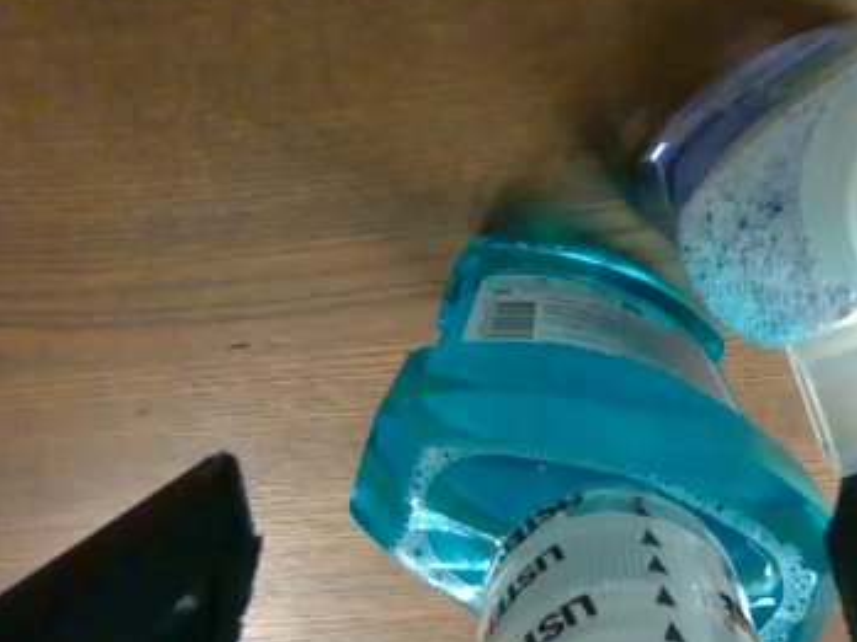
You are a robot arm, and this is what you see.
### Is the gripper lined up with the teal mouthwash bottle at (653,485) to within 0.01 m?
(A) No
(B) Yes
A

